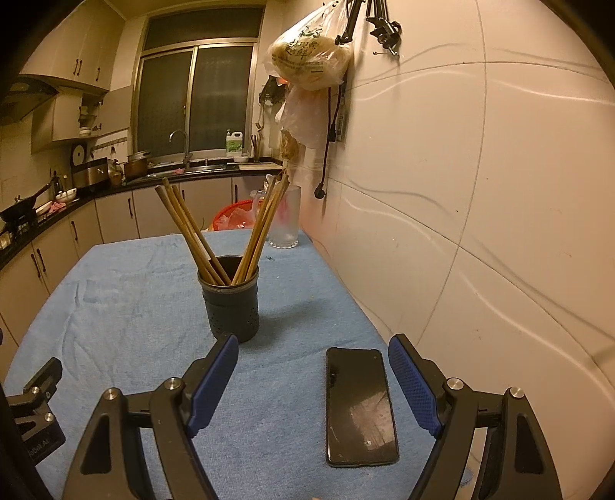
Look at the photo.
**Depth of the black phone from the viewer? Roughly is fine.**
The black phone sits about 9 inches away.

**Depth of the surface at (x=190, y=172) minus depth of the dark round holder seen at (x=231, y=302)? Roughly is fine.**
About 43 inches further away.

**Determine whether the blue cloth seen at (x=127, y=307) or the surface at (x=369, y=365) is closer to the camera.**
the surface at (x=369, y=365)

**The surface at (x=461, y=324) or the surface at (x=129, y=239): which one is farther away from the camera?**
The surface at (x=129, y=239), it's more distant.

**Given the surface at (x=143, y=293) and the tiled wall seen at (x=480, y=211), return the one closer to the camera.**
Going with the tiled wall seen at (x=480, y=211).

